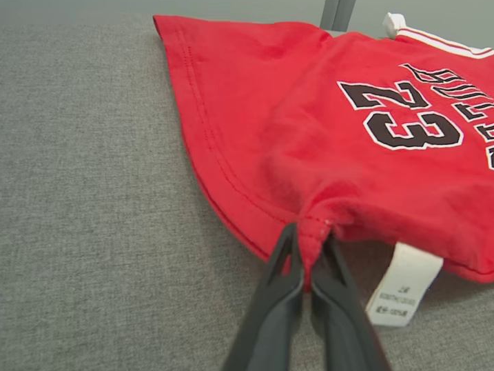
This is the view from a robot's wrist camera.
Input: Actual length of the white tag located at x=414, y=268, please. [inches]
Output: 1.6 inches end to end.
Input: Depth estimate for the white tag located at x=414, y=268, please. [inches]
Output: I'd say 6.0 inches.
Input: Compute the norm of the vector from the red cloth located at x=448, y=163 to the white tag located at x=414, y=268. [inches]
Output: About 4.3 inches apart.
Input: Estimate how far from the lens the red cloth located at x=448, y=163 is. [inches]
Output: 8.9 inches, roughly.
